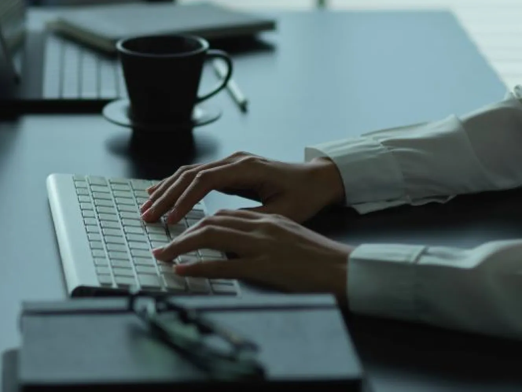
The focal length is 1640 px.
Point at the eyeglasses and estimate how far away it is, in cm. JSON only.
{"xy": [197, 337], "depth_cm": 109.8}
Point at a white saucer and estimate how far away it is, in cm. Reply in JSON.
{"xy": [124, 119], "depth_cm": 169.4}
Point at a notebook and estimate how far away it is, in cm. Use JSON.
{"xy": [161, 367], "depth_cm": 109.9}
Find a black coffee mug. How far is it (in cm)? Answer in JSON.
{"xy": [166, 76], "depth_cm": 164.7}
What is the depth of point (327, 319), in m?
1.155
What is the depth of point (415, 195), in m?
1.491
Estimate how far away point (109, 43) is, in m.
1.953
